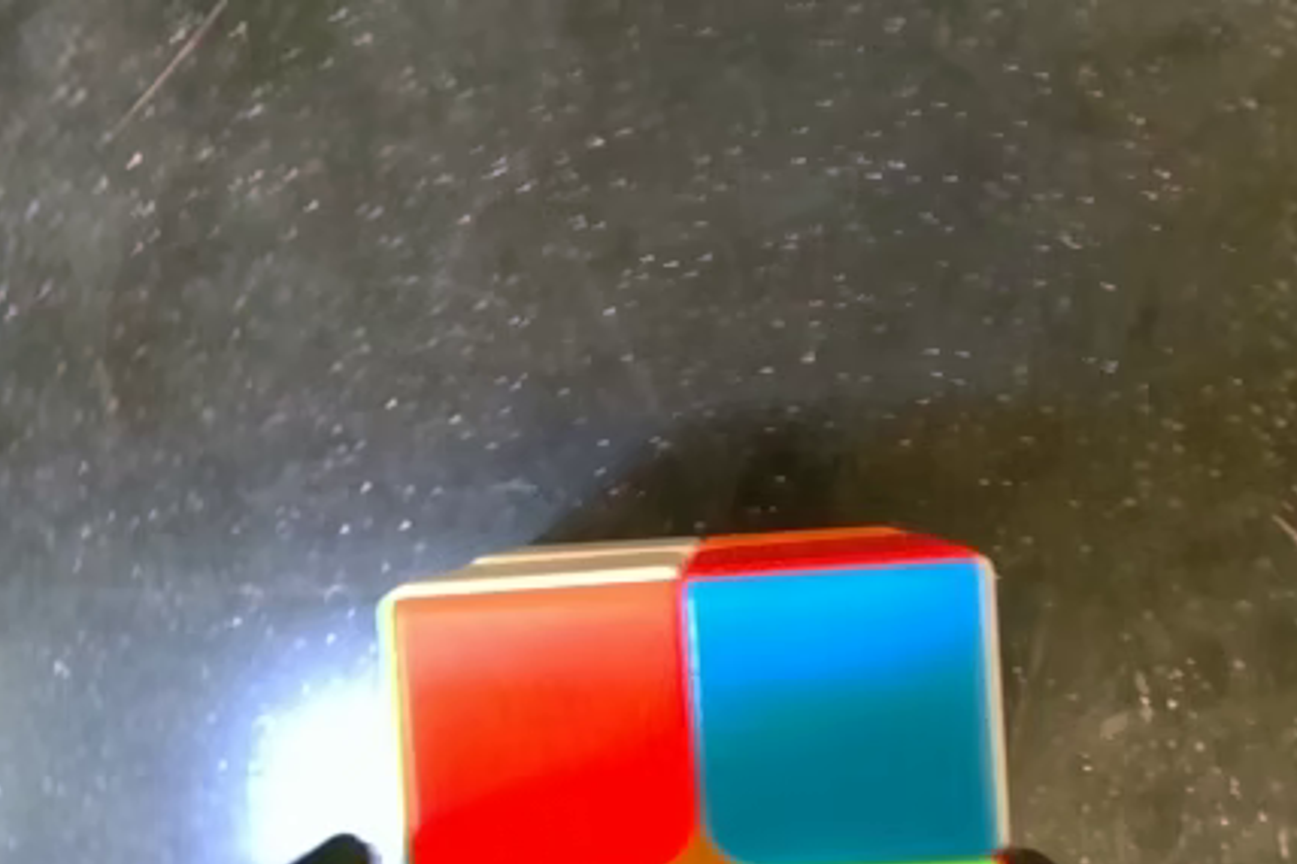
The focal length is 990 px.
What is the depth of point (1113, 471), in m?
0.128
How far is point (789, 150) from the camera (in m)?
0.126
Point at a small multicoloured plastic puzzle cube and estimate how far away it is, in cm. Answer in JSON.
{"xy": [704, 710], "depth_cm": 8.2}
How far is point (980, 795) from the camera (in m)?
0.082
